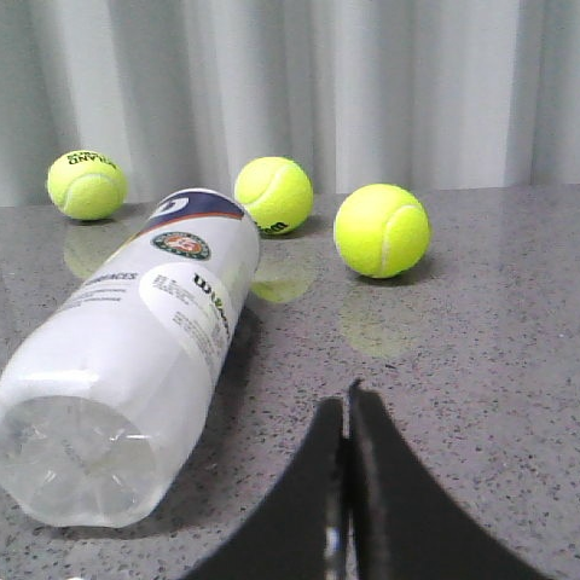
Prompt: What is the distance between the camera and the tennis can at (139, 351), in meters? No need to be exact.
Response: About 0.21 meters.

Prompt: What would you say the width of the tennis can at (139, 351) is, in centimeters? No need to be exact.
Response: About 7 centimeters.

